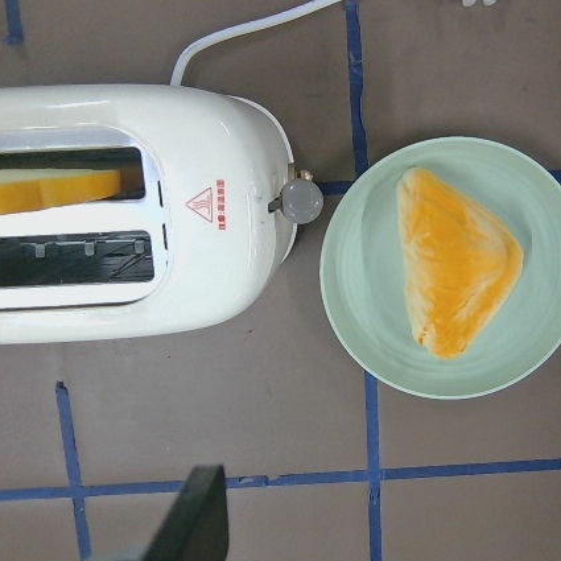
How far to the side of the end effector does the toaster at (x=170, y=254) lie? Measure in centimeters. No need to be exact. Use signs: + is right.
-11
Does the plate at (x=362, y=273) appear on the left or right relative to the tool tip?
left
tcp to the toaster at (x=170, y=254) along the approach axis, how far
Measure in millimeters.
157
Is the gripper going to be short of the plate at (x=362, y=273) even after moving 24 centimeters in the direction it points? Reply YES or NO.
YES
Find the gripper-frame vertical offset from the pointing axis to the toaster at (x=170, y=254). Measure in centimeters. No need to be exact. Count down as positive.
-4
